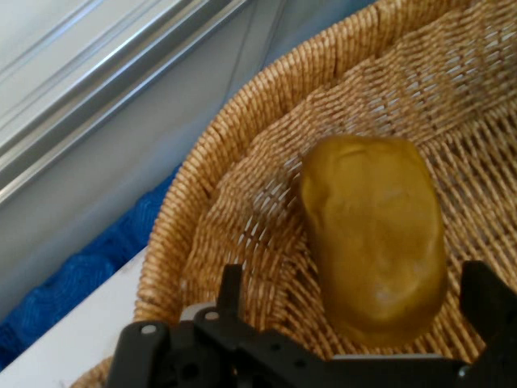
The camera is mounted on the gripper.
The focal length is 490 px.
I need the width of the single yellow pepper at (373, 251). Use metres. Roughly is fine.
Answer: The single yellow pepper at (373, 251): about 0.05 m.
What's the camera's distance to the single yellow pepper at (373, 251), in metres? Roughly is fine.
Answer: That's 0.18 m.
What's the end-to-end length of the single yellow pepper at (373, 251), in metres? Roughly is fine.
Answer: My estimate is 0.08 m.
